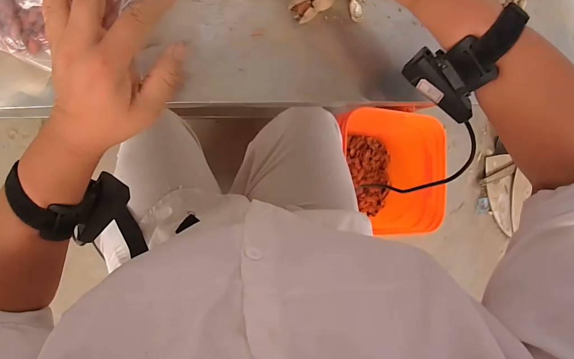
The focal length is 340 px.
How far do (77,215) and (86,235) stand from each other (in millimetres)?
60

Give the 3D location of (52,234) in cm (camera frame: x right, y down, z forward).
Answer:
(-18.5, 5.1, 22.4)

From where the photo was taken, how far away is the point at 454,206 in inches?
50.75

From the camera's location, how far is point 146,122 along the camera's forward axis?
0.223 meters

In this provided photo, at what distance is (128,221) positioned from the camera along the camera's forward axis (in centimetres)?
46.6

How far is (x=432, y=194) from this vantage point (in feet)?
2.873

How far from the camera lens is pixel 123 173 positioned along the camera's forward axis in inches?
19.63

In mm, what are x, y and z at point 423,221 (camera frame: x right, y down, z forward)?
(384, 127, 912)

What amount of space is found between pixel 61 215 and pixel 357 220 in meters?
0.395

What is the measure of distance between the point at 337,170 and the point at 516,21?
399 mm

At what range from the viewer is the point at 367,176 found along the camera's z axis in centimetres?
107.4

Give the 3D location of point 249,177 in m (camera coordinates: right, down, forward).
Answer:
(-0.067, -0.004, 0.609)

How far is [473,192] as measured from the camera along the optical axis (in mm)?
1321

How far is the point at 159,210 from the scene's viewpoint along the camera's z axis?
469mm

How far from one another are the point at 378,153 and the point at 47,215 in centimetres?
101.7

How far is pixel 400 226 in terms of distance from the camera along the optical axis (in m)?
0.968

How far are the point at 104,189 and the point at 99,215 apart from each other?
0.026 m

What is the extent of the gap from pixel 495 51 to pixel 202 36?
23.1 centimetres
